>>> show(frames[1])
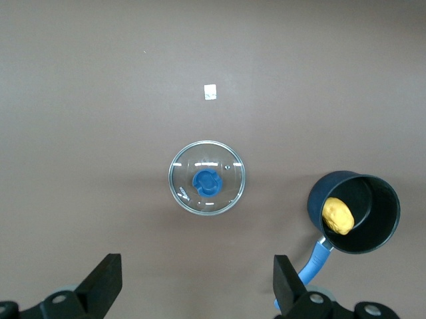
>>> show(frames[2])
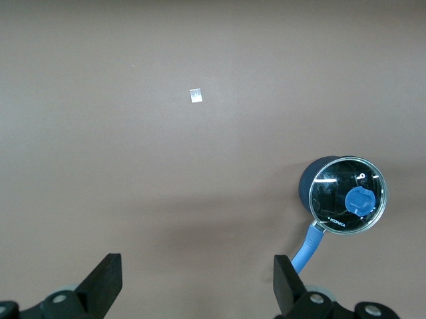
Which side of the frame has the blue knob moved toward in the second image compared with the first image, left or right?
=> Right.
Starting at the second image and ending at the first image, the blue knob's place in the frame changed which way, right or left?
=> Left.
